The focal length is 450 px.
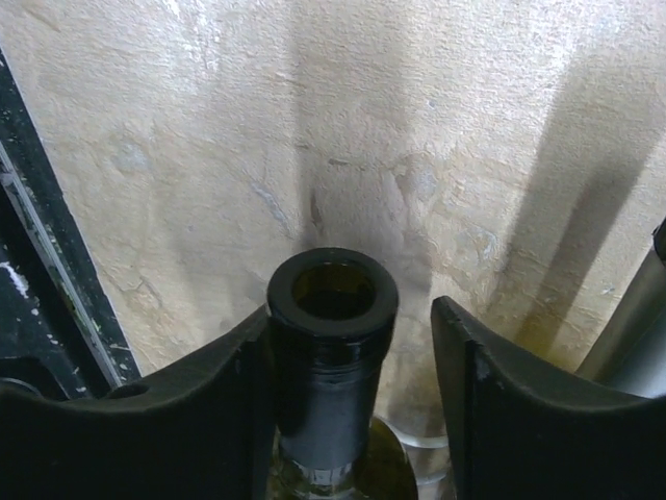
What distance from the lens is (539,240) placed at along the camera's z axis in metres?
0.14

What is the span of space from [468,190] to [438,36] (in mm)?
43

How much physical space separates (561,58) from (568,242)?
2.32 inches

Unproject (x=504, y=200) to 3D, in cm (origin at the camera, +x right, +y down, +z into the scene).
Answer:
(5.0, -1.5, 13.0)

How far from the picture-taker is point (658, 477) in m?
0.03

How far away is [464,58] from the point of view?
10.5cm

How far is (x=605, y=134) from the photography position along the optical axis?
0.375 ft

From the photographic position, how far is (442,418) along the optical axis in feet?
0.28

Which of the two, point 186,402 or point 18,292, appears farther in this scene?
point 18,292

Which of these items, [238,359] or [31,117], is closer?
[238,359]

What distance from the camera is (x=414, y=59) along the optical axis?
0.11m

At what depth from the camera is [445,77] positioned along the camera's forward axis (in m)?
0.11

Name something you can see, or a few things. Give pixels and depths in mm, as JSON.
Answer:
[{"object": "dark green wine bottle", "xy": [334, 303], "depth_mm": 125}]

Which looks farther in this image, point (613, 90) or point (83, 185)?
point (83, 185)

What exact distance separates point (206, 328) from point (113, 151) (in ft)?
0.25

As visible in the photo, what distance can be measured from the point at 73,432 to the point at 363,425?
105 mm

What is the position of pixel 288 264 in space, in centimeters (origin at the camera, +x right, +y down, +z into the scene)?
(-1.1, 0.4, 12.0)

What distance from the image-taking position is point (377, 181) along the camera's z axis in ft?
0.42
